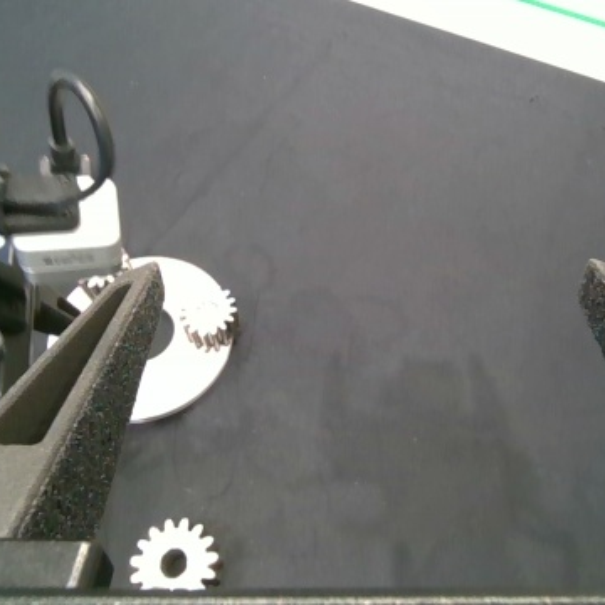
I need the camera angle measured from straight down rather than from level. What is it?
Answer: 31 degrees.
